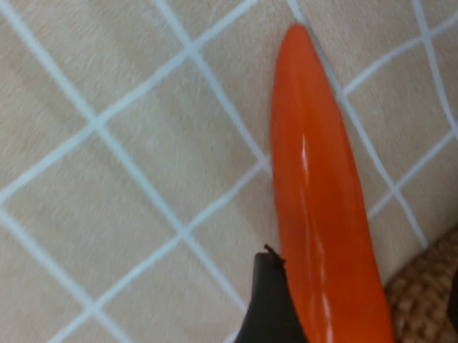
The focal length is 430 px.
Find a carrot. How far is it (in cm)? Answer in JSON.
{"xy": [310, 167], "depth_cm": 14.8}
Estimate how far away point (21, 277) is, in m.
0.14
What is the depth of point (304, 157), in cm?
14.8
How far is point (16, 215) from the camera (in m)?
0.14
